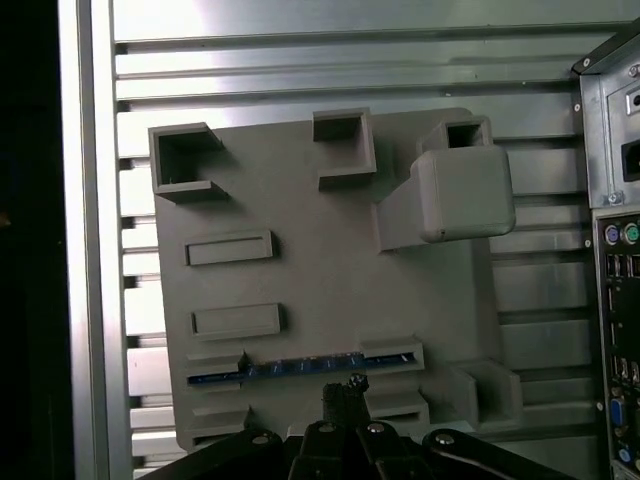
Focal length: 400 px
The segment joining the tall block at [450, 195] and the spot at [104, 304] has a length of 23.6 centimeters.
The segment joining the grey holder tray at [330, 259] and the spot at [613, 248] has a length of 17.8 centimeters.
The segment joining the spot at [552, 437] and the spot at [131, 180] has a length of 33.4 centimeters.
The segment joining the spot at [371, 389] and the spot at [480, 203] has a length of 17.3 centimeters.
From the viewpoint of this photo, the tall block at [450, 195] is 12.3 centimeters away.
